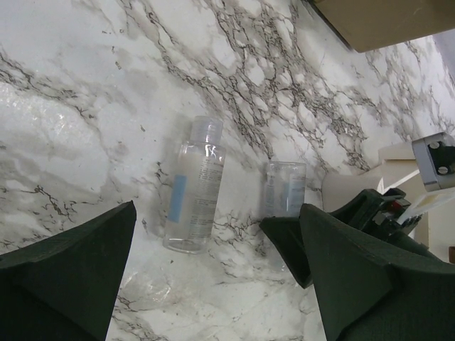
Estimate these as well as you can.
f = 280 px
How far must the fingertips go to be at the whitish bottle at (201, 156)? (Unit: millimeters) 95 millimetres
